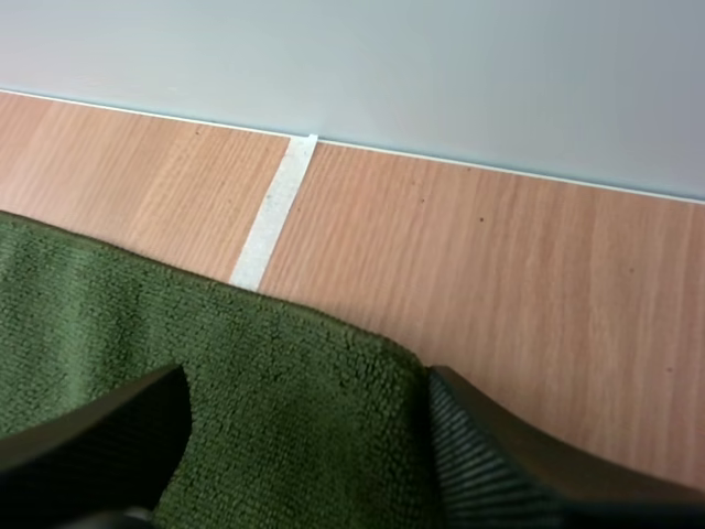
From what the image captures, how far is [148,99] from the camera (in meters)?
0.18

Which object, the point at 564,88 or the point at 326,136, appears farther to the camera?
the point at 326,136

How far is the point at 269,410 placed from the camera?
0.14m

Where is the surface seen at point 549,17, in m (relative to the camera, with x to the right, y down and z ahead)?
(0.040, -0.053, 0.088)

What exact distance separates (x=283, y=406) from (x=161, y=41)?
12.5 cm

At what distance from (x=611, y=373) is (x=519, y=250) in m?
0.04

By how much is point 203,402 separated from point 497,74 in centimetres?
13.2

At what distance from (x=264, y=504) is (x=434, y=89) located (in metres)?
0.13

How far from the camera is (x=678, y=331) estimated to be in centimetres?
11.7

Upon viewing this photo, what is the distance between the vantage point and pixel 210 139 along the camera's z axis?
0.18 metres

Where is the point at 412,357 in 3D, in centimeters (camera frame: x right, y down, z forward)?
(1.7, 2.7, 12.9)

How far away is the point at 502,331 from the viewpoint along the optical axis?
0.417 ft

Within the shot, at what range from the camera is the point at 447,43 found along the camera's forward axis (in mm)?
103

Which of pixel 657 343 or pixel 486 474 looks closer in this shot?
pixel 486 474

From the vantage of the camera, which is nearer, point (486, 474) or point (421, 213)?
point (486, 474)

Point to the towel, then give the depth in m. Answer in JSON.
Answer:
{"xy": [133, 310], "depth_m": 0.159}

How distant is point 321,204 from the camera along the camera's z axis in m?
0.16

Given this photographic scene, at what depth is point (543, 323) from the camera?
0.12 meters
